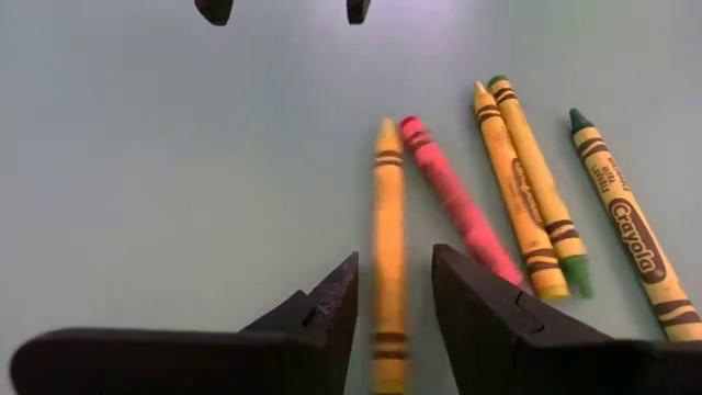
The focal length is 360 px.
> Please give distance of the spot at pixel (115, 159) from the red crayon seen at (455, 209).
116 mm
> Please give distance of the spot at pixel (417, 99) from the orange crayon seen at (386, 252).
69 mm
> Please give distance of the spot at pixel (127, 120) from the spot at pixel (570, 153).
166 mm
> Please give distance of the spot at pixel (301, 31) from the spot at pixel (591, 248).
143 mm
